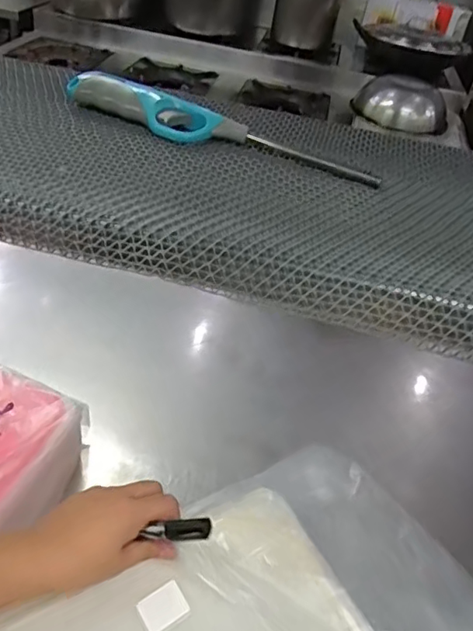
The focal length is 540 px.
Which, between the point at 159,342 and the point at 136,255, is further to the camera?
the point at 159,342

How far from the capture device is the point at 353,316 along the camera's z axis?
32.1 cm

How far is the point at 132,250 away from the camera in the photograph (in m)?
0.331

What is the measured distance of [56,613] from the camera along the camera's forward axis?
0.472 meters

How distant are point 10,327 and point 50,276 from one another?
11.2 centimetres

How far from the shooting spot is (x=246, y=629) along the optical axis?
0.484m

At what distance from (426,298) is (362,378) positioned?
1.800ft

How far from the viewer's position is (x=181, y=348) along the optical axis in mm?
842

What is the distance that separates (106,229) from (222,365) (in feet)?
1.784

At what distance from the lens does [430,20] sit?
210.0cm

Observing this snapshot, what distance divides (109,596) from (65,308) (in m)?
0.480

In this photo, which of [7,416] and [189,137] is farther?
[7,416]

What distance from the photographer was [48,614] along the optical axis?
470 millimetres

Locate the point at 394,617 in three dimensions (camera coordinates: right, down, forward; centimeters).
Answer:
(15.4, 29.5, 56.0)

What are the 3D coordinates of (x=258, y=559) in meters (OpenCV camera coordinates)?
(0.020, 0.230, 0.528)

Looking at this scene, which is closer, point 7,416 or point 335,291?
point 335,291

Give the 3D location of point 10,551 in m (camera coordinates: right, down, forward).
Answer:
(-0.175, 0.182, 0.422)

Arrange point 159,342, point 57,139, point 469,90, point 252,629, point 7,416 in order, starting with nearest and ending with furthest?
point 57,139
point 252,629
point 7,416
point 159,342
point 469,90

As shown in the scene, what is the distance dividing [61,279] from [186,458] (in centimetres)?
37.3

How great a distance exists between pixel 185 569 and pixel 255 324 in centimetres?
45.4

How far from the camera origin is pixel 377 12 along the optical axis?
2225 mm

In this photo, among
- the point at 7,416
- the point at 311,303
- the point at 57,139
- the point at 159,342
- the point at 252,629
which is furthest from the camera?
the point at 159,342

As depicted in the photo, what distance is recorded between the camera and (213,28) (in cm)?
226.0
